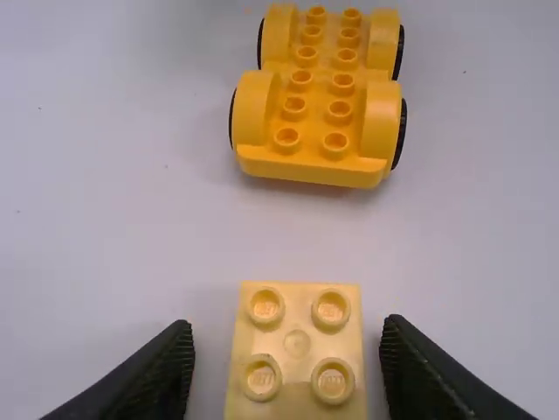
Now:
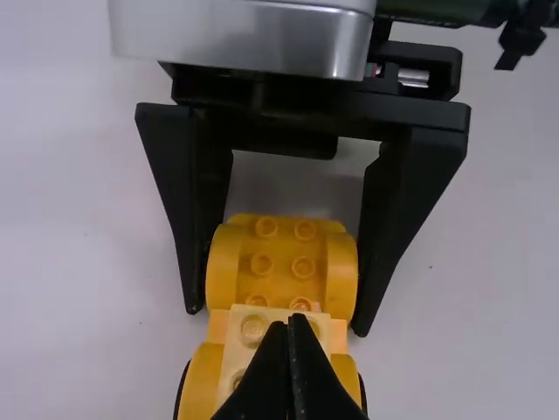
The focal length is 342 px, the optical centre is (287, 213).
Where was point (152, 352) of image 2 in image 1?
[205, 118]
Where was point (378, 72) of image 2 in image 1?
out of view
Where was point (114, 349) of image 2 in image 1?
[173, 115]
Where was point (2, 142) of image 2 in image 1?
out of view
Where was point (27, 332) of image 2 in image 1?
[105, 103]
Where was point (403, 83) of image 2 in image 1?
out of view
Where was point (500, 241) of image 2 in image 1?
[539, 63]
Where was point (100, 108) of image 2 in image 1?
out of view
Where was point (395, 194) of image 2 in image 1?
moved
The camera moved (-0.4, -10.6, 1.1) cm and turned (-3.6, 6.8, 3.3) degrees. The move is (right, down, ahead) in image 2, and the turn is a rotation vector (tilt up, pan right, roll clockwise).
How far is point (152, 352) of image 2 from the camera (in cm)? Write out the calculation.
Same point in image 1: (205, 118)
Lens distortion: small
With the camera's turn undone = (205, 118) rotated by (3.6, -6.8, -3.3) degrees = (152, 97)
Disparity in y = 97 - 352 = -255 px
Pixels from centre = 97 - 213 = -116 px
Depth = (focal length × move down - pixels from centre × move ahead) / disparity = (342 × (-10.6) - (-116) × 1.1) / (-255) = (-3625.2 - (-127.6)) / (-255) = -3497.6 / (-255) = 13.7 cm
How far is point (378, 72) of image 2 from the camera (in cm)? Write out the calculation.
Same point in image 1: out of view, so can't triangulate
Depth by eye ≈ 10.4 cm
